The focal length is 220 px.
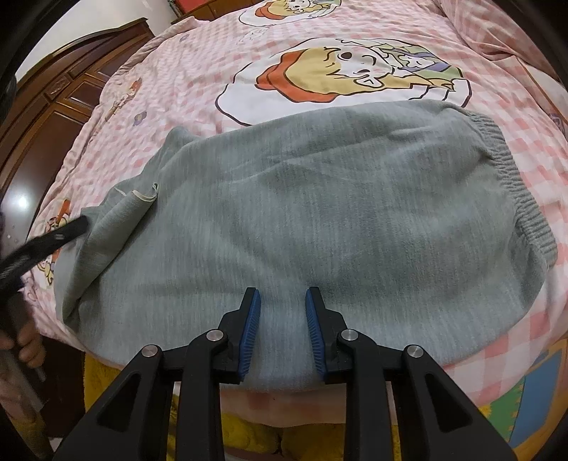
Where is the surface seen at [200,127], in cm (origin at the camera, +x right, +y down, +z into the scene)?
(-9.6, -12.7, 21.5)

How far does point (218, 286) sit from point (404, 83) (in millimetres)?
256

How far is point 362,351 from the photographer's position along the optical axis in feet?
0.220

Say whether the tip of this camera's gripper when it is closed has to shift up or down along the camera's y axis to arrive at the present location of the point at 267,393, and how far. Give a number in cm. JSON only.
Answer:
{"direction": "down", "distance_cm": 5.2}

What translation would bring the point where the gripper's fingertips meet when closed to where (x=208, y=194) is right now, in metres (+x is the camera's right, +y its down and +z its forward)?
(-0.054, -0.068, 0.016)

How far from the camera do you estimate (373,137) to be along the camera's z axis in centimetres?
11.6

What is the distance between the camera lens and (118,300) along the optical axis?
151 millimetres

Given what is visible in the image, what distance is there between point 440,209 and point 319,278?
75mm

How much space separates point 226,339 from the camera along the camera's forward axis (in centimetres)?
7.5

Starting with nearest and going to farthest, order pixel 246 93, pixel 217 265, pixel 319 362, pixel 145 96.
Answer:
pixel 319 362 < pixel 217 265 < pixel 246 93 < pixel 145 96

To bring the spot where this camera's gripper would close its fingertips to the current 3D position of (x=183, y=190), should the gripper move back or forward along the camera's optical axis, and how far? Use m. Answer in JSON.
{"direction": "forward", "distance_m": 0.025}

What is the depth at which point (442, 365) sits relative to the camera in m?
0.072

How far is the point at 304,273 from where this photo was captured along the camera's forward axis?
110 millimetres

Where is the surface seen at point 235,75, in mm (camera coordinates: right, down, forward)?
(-78, -264, 276)

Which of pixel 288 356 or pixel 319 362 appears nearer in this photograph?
pixel 319 362

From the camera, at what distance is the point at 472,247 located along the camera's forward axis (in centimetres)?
8.1

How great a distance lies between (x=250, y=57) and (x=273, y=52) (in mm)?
47

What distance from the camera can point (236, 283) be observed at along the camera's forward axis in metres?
0.120

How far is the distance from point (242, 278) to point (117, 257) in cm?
15.0

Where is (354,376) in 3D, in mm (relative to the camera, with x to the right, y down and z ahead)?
(23, 44, 58)

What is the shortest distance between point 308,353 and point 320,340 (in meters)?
0.023

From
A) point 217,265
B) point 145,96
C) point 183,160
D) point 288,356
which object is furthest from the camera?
point 145,96

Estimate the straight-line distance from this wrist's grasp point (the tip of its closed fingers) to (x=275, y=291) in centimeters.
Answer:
2.0

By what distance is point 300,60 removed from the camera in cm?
23.4

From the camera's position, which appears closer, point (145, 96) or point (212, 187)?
point (212, 187)

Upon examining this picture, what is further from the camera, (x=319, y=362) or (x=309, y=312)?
(x=309, y=312)

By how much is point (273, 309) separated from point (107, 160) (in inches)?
18.89
